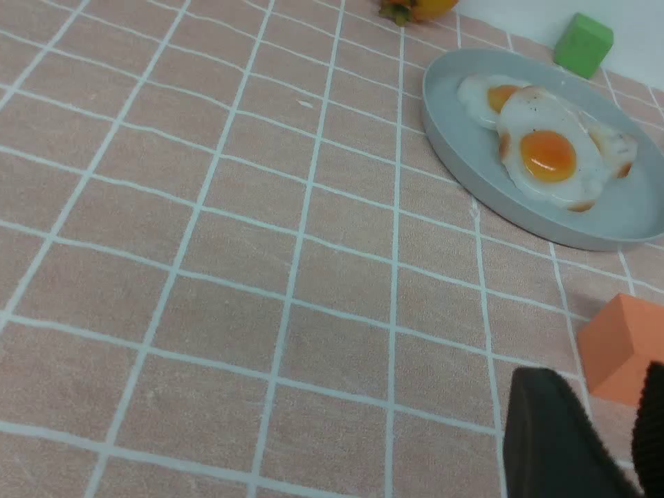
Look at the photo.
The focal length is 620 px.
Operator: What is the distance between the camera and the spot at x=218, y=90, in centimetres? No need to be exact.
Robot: ~39 centimetres
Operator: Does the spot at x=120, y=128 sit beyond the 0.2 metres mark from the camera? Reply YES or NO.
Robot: YES
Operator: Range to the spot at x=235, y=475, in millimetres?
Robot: ~227 millimetres
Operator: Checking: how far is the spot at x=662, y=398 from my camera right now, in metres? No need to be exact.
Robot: ~0.11 metres
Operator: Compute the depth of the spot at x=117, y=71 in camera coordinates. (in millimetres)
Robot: ~361 millimetres
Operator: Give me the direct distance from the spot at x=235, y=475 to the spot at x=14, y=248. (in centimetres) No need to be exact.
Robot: ~13 centimetres
